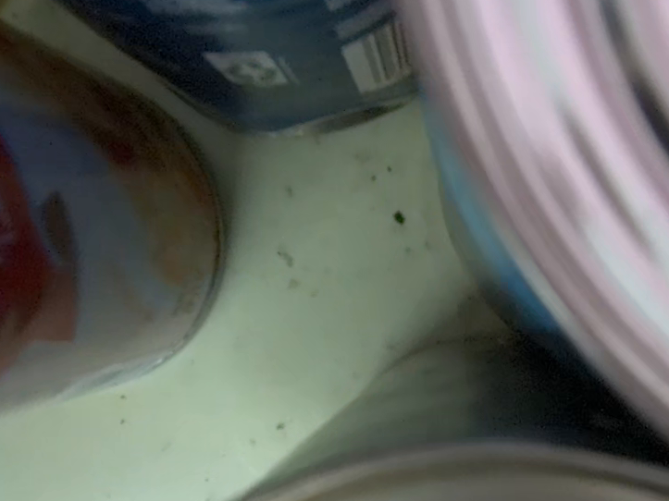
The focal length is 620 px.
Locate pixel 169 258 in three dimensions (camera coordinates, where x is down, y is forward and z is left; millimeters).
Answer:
(2, 126, 29)

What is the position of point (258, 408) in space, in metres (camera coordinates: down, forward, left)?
(0.035, 0.150, 0.017)

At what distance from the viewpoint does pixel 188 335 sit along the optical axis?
14.8cm

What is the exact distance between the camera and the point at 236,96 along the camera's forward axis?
0.391ft

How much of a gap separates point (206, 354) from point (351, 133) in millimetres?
58

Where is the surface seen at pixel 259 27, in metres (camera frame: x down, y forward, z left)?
(-0.027, 0.093, 0.009)

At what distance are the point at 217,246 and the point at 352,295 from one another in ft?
0.10

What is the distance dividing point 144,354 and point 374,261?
2.00 inches

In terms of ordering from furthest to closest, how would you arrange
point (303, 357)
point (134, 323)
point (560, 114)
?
point (303, 357)
point (134, 323)
point (560, 114)

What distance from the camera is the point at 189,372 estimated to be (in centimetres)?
15.3

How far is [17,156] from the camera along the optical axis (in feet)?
0.30

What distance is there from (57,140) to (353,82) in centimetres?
4.7

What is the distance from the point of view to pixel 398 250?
145 mm

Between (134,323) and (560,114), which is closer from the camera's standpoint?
(560,114)

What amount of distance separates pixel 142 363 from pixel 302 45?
7.1cm

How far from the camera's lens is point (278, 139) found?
15.1 centimetres

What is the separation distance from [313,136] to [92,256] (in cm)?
6.1

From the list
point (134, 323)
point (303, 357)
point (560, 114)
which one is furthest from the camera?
point (303, 357)

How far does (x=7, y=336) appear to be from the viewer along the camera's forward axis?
0.290 feet

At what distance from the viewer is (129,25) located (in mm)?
95

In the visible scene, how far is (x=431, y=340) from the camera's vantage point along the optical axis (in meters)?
0.14

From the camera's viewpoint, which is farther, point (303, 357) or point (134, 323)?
point (303, 357)

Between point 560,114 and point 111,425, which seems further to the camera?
point 111,425
